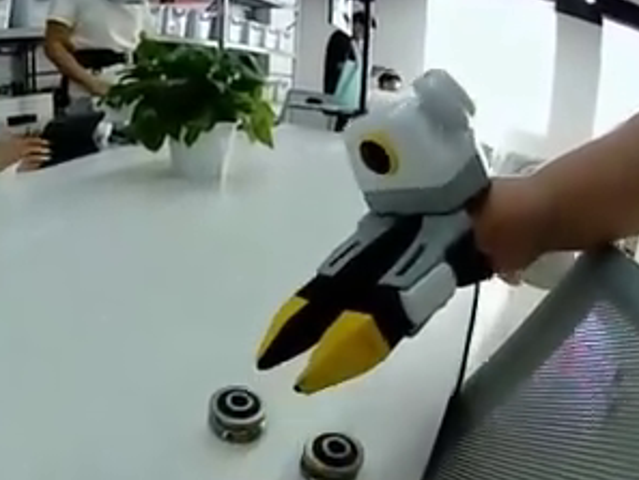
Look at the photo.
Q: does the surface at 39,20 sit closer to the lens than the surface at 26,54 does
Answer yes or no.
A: Yes
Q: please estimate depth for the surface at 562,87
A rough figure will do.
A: 14 feet
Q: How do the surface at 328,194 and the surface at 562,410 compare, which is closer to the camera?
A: The surface at 562,410
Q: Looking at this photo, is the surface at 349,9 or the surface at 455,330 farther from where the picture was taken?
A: The surface at 349,9
